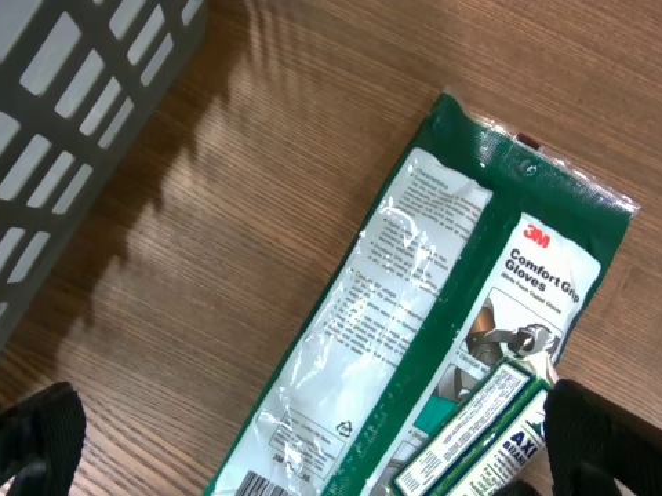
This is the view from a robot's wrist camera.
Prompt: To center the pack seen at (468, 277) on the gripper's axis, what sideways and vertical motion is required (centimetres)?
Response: right: 8.2 cm, then down: 4.8 cm

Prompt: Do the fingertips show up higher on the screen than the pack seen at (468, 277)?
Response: no

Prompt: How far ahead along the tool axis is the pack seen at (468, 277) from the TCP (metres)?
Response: 0.139 m

